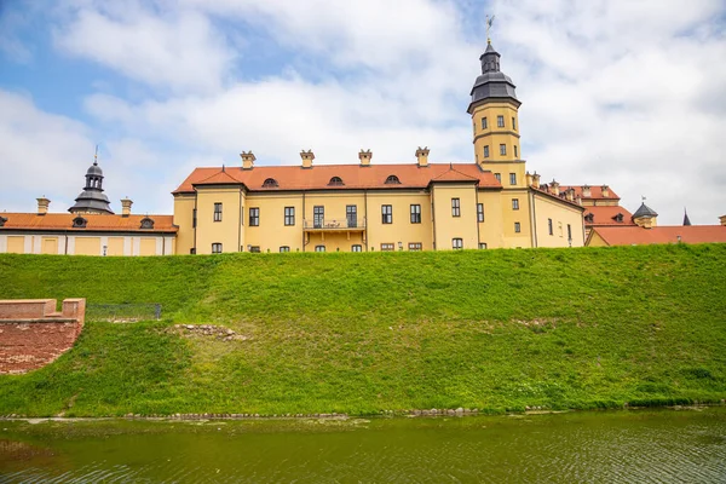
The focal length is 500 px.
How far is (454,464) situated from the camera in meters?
10.7

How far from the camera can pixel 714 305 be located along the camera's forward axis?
888 inches

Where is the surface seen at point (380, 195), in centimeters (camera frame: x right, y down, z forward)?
(138, -366, 3916)

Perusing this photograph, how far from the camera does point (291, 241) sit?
38.7 metres

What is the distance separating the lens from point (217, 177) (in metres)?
37.6

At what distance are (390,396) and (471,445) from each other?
15.6 feet

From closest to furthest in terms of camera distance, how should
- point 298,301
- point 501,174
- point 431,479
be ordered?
point 431,479, point 298,301, point 501,174

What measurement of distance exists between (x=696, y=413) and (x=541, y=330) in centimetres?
633

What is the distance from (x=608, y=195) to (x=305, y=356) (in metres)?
54.6

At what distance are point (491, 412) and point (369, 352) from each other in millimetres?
5289

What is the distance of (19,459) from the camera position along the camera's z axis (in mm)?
11484

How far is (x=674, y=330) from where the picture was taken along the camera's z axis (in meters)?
20.6

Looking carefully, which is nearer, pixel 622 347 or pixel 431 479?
pixel 431 479

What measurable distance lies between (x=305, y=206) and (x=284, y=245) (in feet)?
11.3

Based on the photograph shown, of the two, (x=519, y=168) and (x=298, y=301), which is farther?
(x=519, y=168)

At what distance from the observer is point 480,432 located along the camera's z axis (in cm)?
1335

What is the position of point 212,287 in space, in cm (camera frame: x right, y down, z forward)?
(-799, 241, 2642)

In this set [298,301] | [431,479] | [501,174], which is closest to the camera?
[431,479]

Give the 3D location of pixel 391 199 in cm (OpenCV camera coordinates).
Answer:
(223, -337, 3909)

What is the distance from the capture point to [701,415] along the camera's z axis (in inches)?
583

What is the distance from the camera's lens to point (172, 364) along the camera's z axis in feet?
59.4

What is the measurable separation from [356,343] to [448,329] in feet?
12.9

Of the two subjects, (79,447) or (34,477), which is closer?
(34,477)
